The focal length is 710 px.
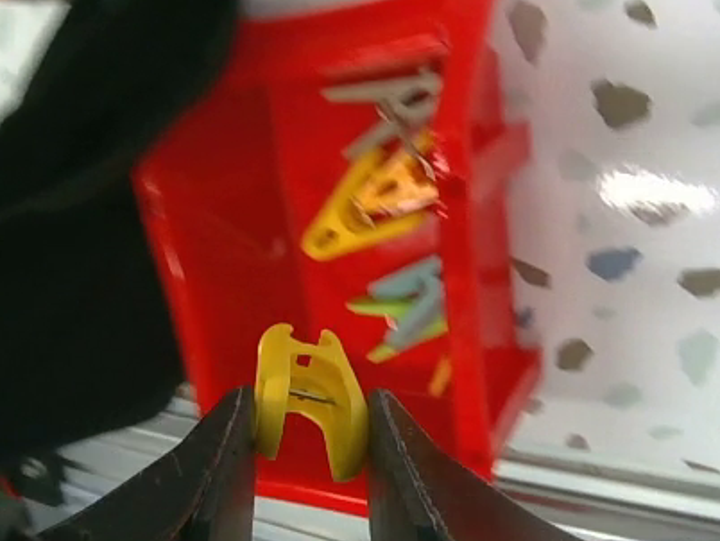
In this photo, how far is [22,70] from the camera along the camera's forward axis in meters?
0.361

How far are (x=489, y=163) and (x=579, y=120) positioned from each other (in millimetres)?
57

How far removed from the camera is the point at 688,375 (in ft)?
0.874

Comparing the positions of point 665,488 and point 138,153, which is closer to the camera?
point 138,153

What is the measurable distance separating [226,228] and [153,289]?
7.0 cm

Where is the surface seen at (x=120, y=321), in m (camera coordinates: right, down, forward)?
(-0.110, 0.023, 0.316)

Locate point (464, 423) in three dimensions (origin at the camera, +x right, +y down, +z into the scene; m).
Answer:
(0.033, 0.048, 0.222)

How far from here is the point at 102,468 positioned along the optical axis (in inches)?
17.80

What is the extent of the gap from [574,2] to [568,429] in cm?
16.4

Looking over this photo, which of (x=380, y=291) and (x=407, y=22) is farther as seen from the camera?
(x=380, y=291)

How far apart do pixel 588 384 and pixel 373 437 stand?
0.186 metres

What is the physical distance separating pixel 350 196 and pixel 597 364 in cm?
11.8

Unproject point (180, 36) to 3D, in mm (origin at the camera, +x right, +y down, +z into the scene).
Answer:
(-55, -71, 216)

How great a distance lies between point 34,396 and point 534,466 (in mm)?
218

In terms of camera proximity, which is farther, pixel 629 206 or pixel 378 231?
pixel 378 231

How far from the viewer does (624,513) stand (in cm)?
30.0

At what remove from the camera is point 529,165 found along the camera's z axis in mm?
266

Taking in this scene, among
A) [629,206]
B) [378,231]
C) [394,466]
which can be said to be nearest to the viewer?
[394,466]

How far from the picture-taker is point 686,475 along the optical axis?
11.10 inches

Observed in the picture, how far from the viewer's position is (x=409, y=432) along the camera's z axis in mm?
115

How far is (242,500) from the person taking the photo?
109mm

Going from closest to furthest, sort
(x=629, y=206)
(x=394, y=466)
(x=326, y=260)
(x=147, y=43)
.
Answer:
(x=394, y=466) < (x=147, y=43) < (x=629, y=206) < (x=326, y=260)

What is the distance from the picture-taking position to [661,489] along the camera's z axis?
28.9cm
